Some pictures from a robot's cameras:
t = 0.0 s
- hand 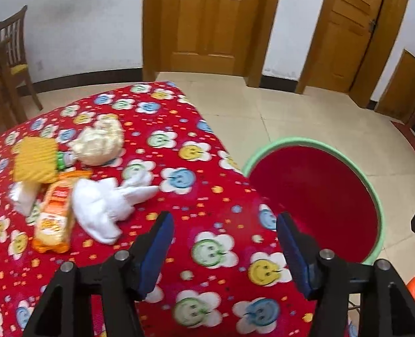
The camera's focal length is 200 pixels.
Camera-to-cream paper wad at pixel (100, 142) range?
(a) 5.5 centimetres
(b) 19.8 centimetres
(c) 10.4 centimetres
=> b
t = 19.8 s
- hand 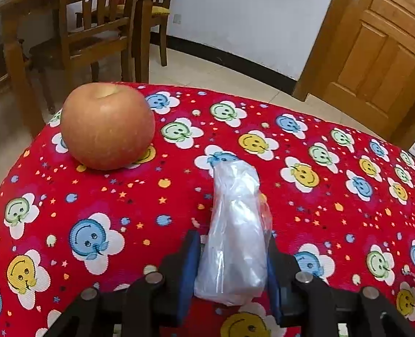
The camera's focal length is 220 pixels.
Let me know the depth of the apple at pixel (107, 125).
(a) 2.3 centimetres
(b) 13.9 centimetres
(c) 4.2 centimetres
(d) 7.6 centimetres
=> b
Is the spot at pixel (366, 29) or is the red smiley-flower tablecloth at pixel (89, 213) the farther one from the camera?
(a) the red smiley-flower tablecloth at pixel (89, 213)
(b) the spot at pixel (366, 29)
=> b
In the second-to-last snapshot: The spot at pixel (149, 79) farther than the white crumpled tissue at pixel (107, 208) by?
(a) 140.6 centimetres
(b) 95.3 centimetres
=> a
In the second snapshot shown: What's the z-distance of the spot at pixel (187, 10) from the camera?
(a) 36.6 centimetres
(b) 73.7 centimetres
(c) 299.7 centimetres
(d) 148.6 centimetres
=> d
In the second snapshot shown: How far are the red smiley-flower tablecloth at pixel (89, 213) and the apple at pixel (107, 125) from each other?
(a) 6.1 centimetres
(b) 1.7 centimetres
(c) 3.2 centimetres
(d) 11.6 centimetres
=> a
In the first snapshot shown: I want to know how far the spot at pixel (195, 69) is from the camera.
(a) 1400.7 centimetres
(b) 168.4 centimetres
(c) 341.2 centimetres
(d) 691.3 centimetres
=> b
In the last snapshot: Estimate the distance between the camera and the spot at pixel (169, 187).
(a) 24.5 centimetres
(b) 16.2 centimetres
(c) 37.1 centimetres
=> b
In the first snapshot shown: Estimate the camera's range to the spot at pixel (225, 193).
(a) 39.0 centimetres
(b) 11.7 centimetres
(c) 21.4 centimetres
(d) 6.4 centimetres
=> c
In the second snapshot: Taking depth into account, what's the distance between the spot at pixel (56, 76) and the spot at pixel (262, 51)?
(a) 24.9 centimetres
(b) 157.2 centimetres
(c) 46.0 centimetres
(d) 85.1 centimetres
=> b
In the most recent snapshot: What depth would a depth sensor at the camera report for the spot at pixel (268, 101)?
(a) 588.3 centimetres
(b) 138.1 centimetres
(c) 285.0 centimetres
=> b
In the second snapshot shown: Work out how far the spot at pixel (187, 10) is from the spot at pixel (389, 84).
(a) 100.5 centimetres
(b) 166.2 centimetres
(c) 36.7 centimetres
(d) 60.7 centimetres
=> b
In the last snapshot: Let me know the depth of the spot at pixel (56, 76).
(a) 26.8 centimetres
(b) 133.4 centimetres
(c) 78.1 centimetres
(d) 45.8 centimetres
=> b
